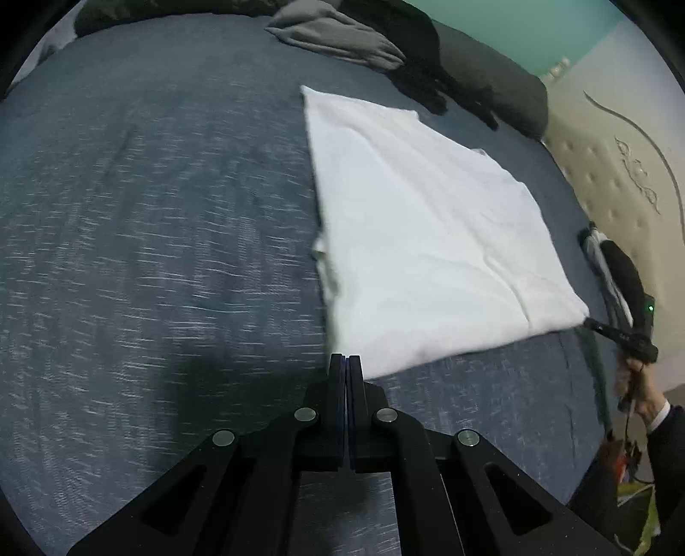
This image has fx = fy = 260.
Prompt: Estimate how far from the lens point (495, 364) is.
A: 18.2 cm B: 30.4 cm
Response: A

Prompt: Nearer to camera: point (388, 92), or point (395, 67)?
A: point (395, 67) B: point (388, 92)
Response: B

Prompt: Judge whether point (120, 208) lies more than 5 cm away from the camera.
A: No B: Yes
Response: B

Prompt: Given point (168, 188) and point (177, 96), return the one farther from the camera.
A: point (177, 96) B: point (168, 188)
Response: A

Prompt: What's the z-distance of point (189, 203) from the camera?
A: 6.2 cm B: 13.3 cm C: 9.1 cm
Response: B

